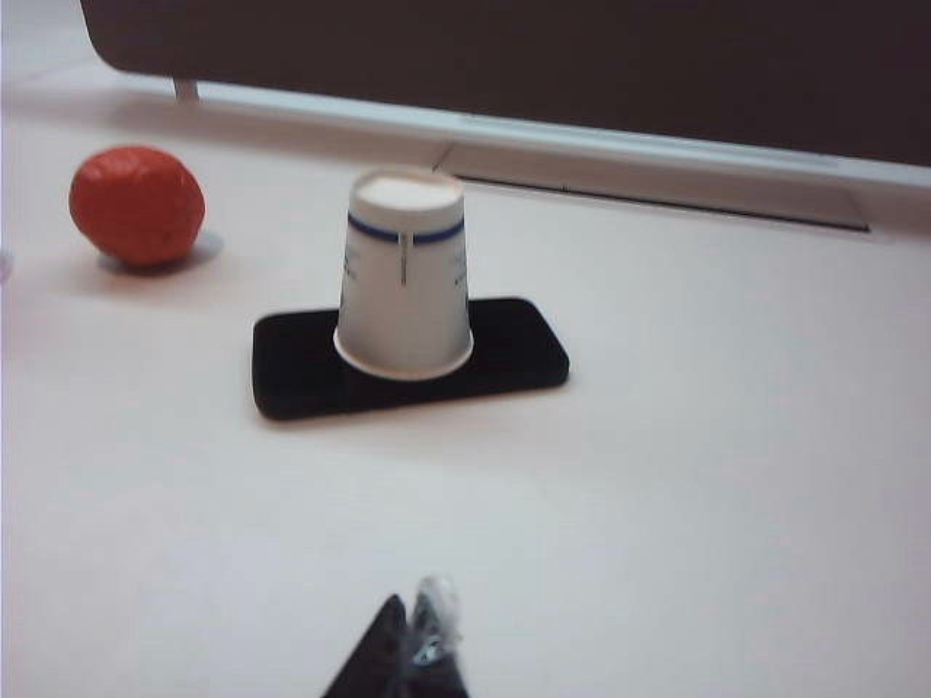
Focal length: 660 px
how far in front of the tool tip is the red-orange ball, along the approach
In centimeters, please. Format: JSON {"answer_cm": 31.2}
The red-orange ball sideways from the fingers: how far in centimeters? Format: JSON Use signs: + is left. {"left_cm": 19.7}
